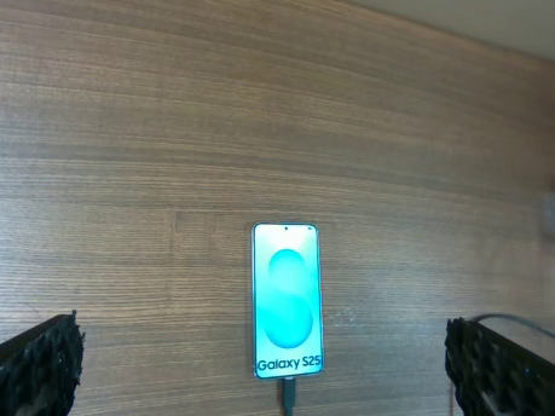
Measured across, the phone comes to seven centimetres.
The real-world length of the phone comes to approximately fourteen centimetres.
Seen from the camera, the phone lies at a depth of thirty-nine centimetres.
